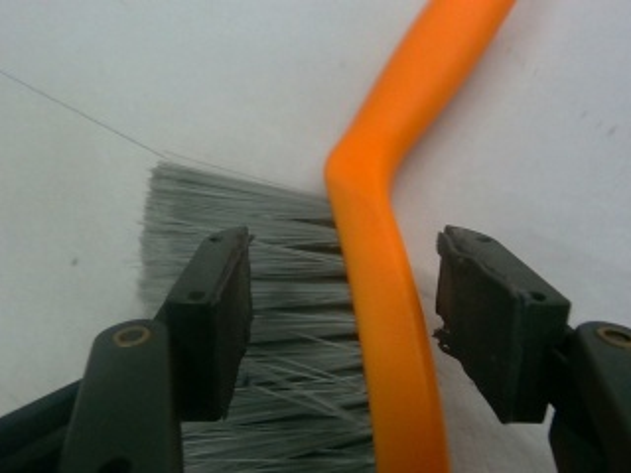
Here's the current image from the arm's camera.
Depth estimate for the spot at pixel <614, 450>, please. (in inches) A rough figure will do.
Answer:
2 inches.
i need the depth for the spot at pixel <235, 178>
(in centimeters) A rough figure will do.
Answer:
15 centimeters.
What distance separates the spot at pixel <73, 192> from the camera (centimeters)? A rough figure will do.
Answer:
16 centimeters.
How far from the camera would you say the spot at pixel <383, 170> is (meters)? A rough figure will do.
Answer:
0.11 meters.
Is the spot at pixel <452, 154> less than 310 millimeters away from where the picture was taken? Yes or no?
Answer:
Yes.
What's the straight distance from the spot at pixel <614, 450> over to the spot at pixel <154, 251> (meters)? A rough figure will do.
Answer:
0.13 meters.
